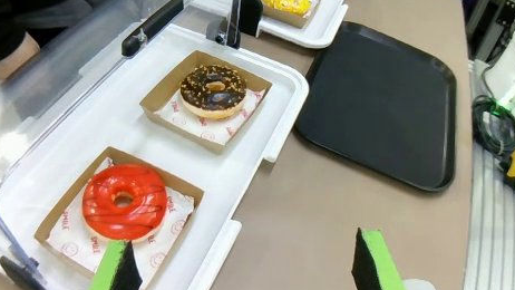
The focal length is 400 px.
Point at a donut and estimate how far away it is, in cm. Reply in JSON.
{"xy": [130, 182], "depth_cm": 43.1}
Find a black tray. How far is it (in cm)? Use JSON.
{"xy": [380, 104], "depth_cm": 62.3}
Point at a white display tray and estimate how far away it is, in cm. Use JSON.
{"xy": [108, 119], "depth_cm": 53.3}
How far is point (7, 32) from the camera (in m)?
0.526
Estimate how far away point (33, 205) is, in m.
0.435
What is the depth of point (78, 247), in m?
0.408
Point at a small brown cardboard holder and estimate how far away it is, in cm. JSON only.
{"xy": [159, 95], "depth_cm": 54.7}
